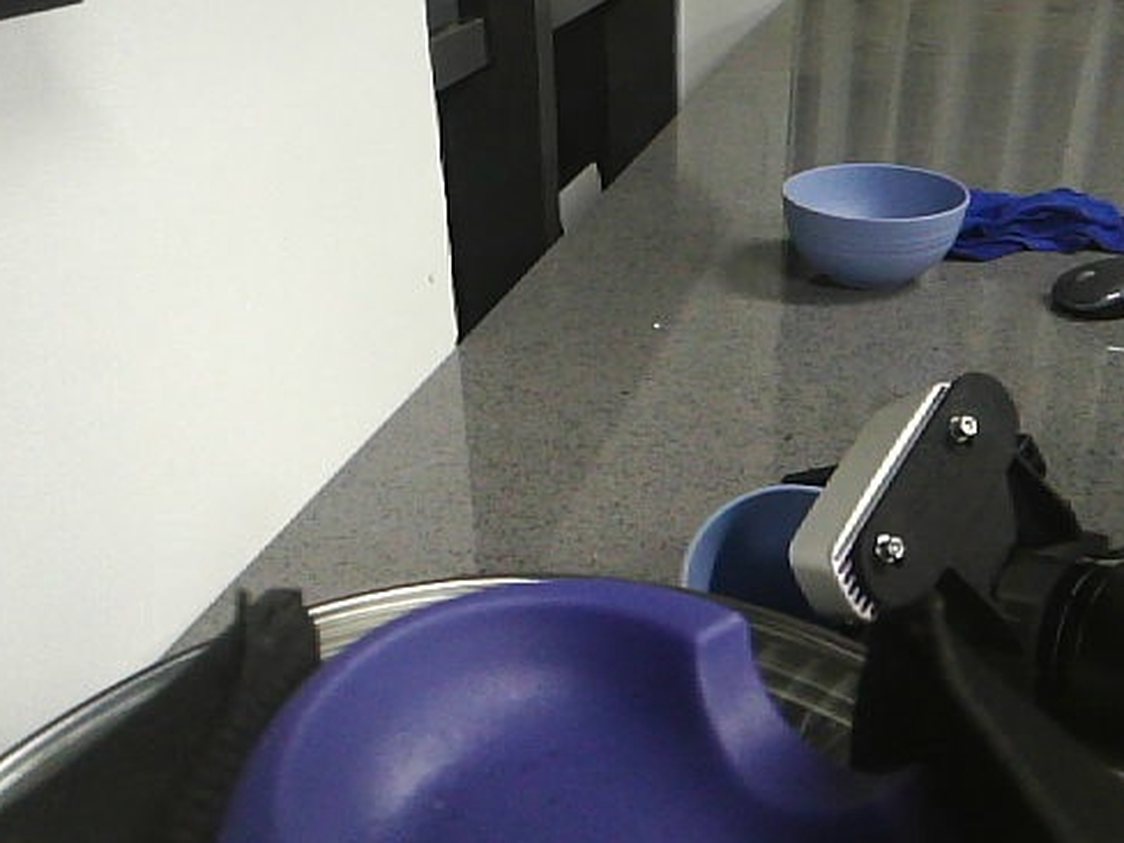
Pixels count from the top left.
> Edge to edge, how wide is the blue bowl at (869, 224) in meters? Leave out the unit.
0.128
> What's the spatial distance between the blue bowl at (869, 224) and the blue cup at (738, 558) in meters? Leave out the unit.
0.472
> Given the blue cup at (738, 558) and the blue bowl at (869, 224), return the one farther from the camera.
blue bowl
